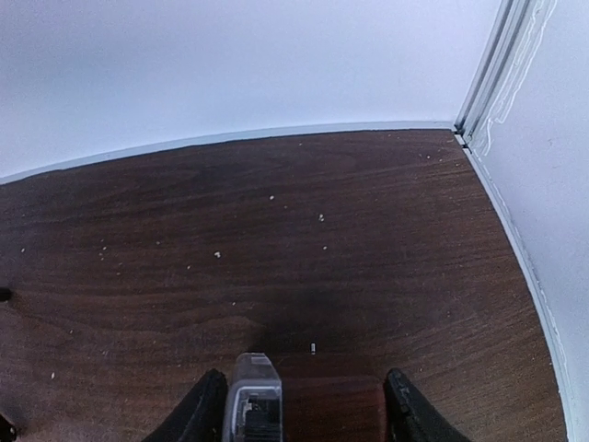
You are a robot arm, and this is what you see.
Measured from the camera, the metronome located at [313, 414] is 8 centimeters away.
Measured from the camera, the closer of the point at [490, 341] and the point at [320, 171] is the point at [490, 341].
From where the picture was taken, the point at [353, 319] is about 27 centimeters away.
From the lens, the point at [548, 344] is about 24 centimeters away.
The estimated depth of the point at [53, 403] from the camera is 21 centimeters.
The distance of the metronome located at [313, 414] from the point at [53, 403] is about 31 centimeters.
